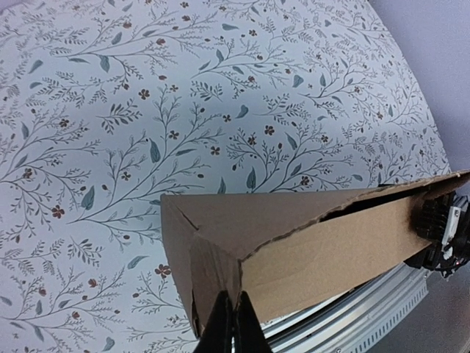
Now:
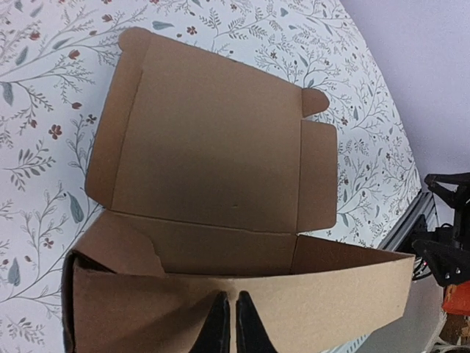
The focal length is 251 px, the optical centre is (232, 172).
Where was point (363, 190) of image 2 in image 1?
[396, 177]
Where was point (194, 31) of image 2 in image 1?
[255, 34]
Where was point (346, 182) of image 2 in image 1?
[380, 167]
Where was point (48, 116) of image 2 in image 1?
[139, 82]
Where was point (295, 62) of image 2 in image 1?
[337, 63]
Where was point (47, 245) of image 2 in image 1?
[124, 177]
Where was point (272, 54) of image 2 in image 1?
[317, 55]
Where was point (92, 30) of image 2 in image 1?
[174, 26]
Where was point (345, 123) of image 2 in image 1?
[380, 117]
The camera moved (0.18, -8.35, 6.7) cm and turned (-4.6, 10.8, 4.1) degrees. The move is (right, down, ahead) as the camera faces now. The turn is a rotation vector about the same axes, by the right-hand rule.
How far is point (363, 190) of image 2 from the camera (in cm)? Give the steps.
In image 1: (396, 177)
Lens distortion: too large to triangulate
Depth by eye ≈ 43.1 cm
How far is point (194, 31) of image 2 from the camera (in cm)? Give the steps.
In image 1: (255, 34)
Lens distortion: too large to triangulate
Depth by eye ≈ 33.1 cm
